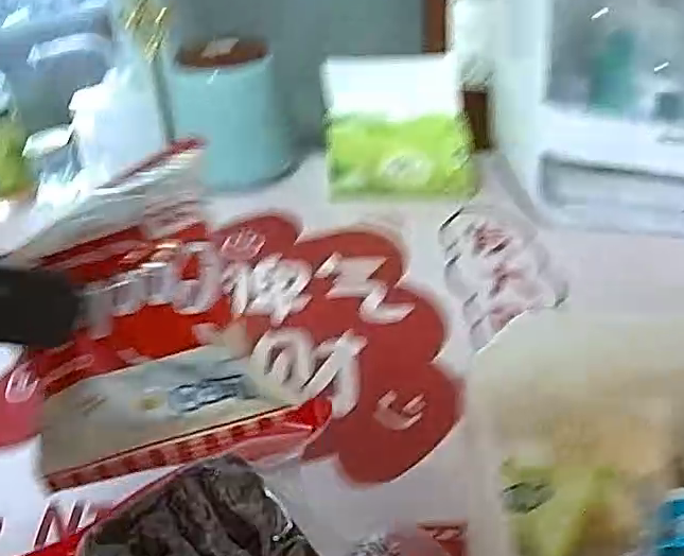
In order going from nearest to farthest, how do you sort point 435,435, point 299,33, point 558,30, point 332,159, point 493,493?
1. point 493,493
2. point 435,435
3. point 558,30
4. point 332,159
5. point 299,33

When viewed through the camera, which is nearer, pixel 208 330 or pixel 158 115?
pixel 208 330

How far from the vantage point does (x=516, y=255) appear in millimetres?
519

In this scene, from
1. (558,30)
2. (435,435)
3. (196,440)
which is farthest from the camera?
(558,30)

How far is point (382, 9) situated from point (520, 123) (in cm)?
21.4

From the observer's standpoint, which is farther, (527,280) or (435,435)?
(527,280)

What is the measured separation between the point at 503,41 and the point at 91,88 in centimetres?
40.3

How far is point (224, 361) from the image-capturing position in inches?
5.54

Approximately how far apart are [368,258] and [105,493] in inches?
10.88

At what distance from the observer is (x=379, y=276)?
1.613 ft

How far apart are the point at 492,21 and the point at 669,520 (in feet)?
1.50

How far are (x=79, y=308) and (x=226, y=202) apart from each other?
1.557 feet

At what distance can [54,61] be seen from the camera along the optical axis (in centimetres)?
62.3

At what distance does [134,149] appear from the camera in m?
0.61

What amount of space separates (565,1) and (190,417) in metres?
0.45

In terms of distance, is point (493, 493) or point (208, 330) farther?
point (493, 493)

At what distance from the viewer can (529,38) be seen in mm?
481

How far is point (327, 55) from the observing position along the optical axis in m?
0.68

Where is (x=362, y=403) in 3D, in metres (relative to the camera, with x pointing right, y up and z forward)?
(0.012, -0.073, 0.379)

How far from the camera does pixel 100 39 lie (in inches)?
25.28

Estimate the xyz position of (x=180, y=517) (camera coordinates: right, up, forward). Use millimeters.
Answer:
(-30, -44, 112)

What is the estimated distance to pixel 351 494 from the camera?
12.72 inches

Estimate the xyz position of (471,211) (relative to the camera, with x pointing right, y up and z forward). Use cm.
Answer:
(11.7, 6.3, 57.9)
